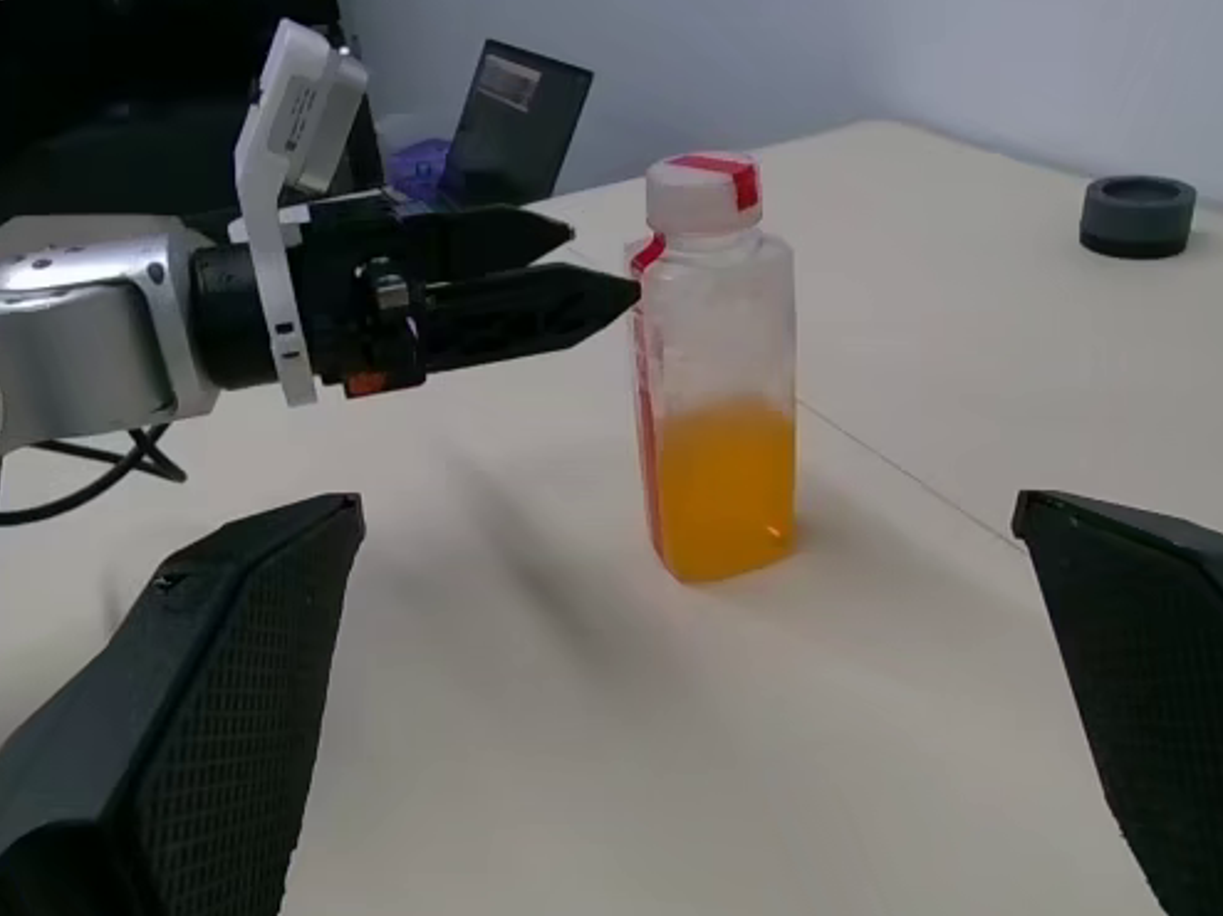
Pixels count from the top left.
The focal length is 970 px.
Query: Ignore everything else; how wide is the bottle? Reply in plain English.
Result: Roughly 5.8 centimetres.
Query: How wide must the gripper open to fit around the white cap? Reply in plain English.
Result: I'd estimate 3.8 centimetres.
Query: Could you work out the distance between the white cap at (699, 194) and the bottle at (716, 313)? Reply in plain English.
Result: Roughly 4.0 centimetres.
